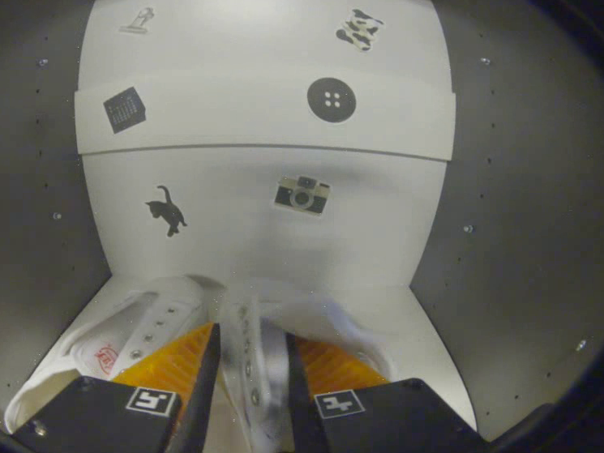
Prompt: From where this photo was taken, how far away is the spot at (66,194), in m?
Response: 0.163

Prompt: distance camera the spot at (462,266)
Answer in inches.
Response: 7.9

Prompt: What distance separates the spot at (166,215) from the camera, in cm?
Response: 21.5

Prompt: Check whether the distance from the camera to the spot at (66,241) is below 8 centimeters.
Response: No

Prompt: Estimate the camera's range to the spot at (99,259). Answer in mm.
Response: 219

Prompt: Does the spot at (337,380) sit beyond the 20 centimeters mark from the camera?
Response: No

